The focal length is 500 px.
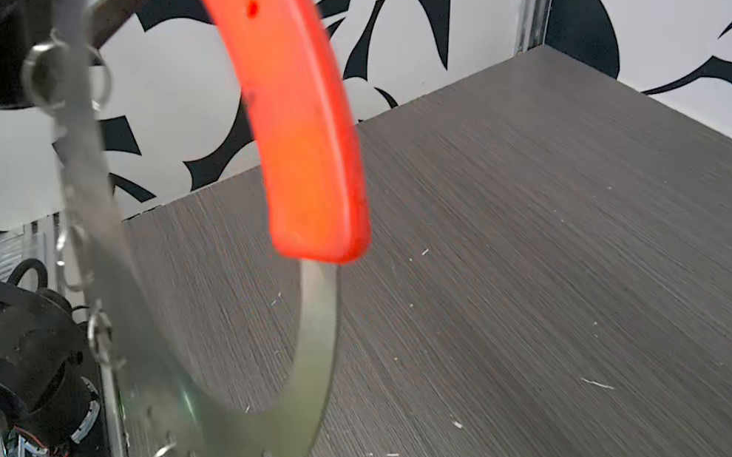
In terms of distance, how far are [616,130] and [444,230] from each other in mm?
264

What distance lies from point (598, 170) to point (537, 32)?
32.9cm

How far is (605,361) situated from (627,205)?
192mm

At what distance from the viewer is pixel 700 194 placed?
57.7 cm

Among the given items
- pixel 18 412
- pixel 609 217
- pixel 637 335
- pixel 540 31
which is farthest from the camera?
pixel 540 31

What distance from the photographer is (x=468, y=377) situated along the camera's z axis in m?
0.440

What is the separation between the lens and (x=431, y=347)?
461 mm

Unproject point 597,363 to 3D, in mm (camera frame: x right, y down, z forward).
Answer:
(186, 105, 448)

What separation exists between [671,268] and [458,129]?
0.932 ft

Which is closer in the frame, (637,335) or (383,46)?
(637,335)

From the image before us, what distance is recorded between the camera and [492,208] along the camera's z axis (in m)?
0.580

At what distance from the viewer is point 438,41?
795 millimetres

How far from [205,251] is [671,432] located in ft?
1.487

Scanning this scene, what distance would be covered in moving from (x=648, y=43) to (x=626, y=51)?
1.21 inches

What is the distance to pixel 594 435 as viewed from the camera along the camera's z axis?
40.5 centimetres

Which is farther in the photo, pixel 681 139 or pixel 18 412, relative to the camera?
pixel 681 139

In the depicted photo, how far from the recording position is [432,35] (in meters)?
0.784

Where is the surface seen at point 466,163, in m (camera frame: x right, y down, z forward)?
(0.116, -0.074, 0.637)

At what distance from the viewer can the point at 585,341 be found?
46.1 centimetres

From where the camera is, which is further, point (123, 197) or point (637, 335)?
point (123, 197)

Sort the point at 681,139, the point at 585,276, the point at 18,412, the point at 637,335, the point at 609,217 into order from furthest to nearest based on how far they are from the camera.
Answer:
the point at 681,139
the point at 609,217
the point at 585,276
the point at 637,335
the point at 18,412

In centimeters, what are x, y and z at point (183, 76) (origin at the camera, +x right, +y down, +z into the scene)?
(-24.1, -18.5, 61.6)

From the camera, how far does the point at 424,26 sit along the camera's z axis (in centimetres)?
76.9
